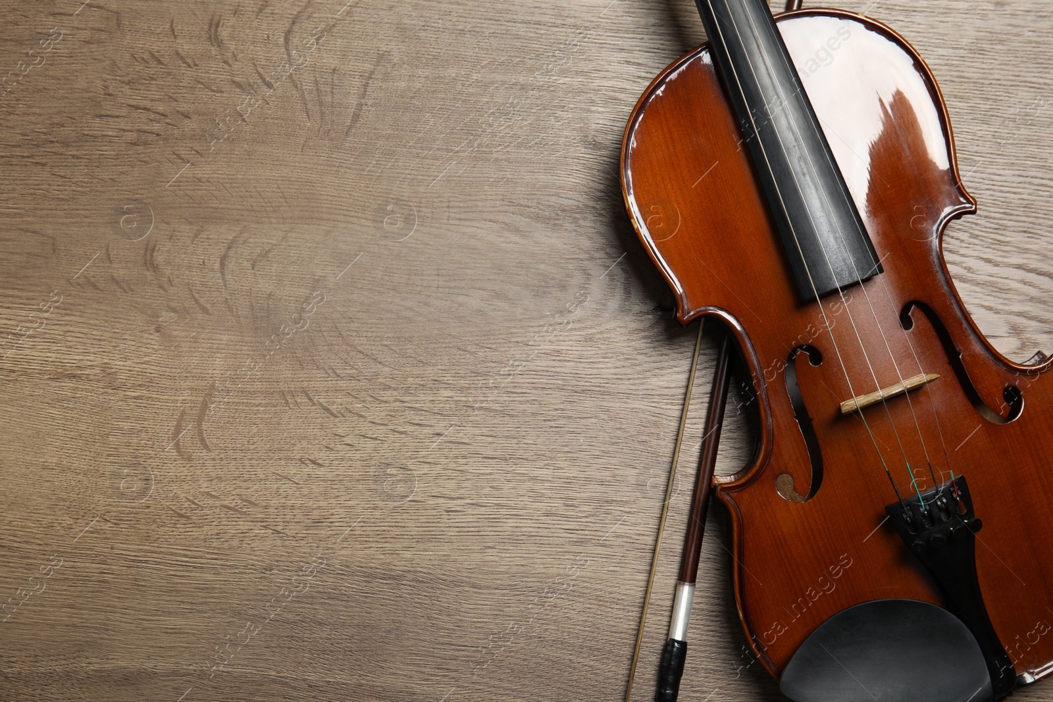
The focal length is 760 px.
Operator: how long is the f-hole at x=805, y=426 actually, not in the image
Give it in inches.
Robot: I'd say 3.1 inches.
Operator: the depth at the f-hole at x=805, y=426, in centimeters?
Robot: I'd say 38.2 centimeters.
